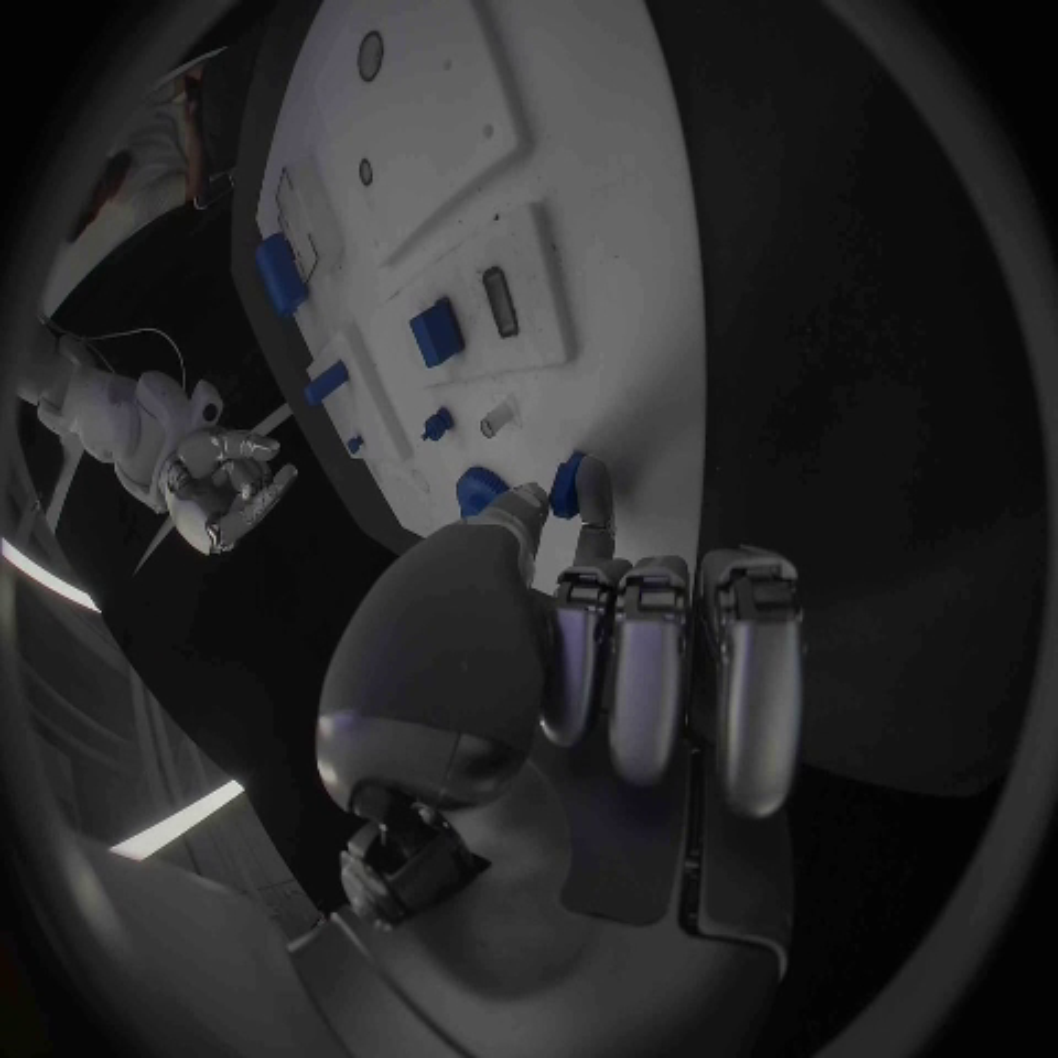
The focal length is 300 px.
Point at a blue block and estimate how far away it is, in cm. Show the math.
Location: (439, 336)
Endpoints: (428, 309), (448, 358)
Apparent span = sqrt((448 - 428)**2 + (358 - 309)**2) = 53 px
Actual span ~ 2.2 cm
Depth = focal length * actual span / apparent span = 300 * 2.2 / 53 = 12.5 cm
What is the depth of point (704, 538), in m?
0.140
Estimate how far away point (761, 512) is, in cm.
11.1
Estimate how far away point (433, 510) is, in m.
0.329
